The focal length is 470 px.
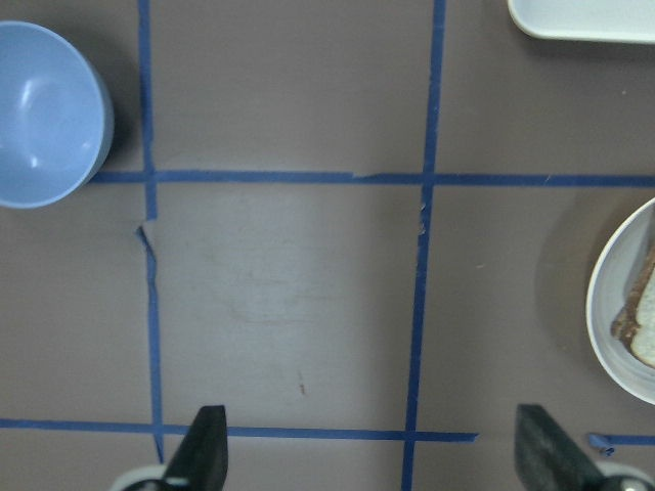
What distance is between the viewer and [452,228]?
38.8 cm

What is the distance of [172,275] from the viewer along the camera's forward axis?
0.381 m

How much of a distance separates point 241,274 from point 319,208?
83 mm

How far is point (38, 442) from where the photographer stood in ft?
1.302

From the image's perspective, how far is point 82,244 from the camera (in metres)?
0.374

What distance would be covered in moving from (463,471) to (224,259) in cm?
28.1

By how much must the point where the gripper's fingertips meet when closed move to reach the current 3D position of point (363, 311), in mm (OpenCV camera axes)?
(16, -4, 235)

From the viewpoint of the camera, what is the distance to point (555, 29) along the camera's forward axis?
36.5cm

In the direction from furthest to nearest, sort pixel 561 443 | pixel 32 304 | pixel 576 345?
pixel 576 345
pixel 32 304
pixel 561 443

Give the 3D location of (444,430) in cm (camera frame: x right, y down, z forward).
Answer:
(10.0, 16.0, 41.5)

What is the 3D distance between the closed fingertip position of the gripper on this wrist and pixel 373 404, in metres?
0.261

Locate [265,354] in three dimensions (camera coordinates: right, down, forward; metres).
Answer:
(-0.054, 0.089, 0.396)

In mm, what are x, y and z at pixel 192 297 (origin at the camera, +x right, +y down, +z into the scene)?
(-111, 40, 385)

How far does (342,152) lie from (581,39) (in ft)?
0.673

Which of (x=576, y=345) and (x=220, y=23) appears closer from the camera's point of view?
(x=220, y=23)

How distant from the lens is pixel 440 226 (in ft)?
1.269

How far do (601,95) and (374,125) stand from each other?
183 mm

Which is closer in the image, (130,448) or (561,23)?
(561,23)

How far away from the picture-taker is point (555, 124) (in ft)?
1.243

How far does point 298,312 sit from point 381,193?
0.118 m

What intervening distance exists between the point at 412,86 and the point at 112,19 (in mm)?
231

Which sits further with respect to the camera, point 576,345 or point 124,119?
point 576,345

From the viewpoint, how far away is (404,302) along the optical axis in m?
0.395

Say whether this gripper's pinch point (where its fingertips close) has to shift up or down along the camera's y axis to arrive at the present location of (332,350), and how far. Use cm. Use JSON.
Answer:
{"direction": "down", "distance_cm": 2.9}

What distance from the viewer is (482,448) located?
419 mm

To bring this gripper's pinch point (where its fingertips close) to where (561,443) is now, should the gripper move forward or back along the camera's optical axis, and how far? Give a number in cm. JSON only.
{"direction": "back", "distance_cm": 4.0}

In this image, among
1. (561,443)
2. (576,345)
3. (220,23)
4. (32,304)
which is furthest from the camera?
(576,345)
